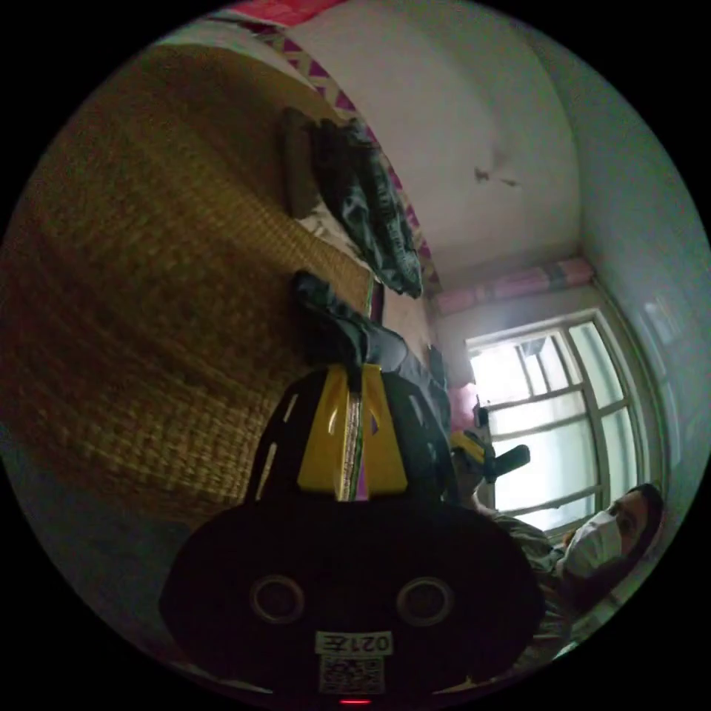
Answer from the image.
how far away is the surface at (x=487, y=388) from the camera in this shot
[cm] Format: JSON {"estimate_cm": 220.5}
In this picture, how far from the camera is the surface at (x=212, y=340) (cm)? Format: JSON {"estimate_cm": 14.6}
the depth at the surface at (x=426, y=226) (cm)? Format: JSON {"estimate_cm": 203.3}
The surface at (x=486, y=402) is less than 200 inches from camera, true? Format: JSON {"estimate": true}
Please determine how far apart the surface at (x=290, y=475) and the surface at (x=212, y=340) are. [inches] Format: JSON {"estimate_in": 5.4}
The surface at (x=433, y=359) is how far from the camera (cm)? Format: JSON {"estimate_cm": 135.9}
